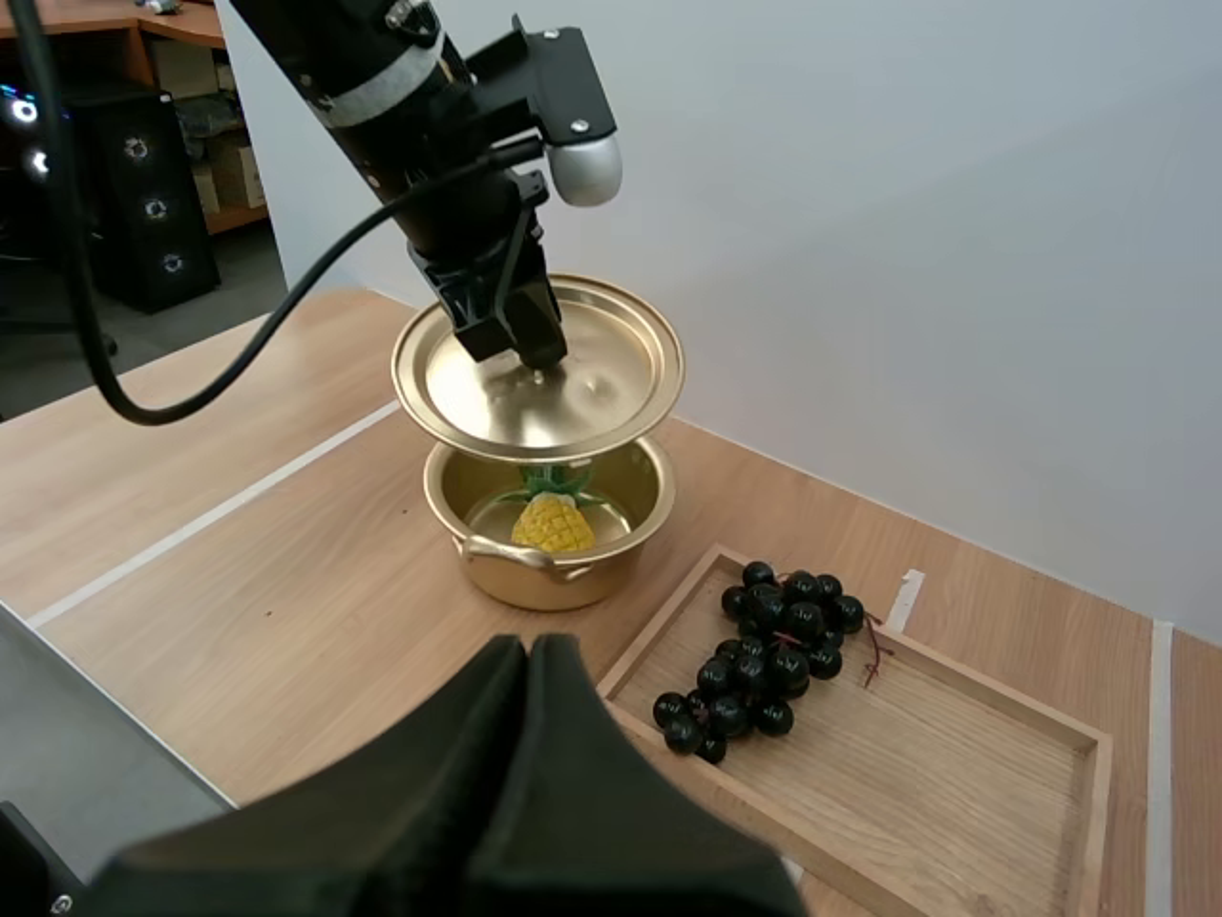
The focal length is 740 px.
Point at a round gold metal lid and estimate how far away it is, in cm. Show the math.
Pixel: (499, 409)
Edges: (406, 406), (677, 340)
Size in pixels = sqrt((677 - 406)**2 + (406 - 340)**2) = 279 px
True size ~ 16.6 cm
Depth = focal length * true size / size in pixels = 740 * 16.6 / 279 = 44.0 cm
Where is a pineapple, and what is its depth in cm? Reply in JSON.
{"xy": [554, 526], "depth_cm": 47.2}
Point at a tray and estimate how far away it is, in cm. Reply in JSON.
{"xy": [927, 791], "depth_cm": 40.3}
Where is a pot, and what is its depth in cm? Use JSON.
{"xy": [634, 476], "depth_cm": 52.9}
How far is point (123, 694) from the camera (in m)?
0.419
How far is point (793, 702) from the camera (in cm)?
44.2
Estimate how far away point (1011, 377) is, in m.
0.500
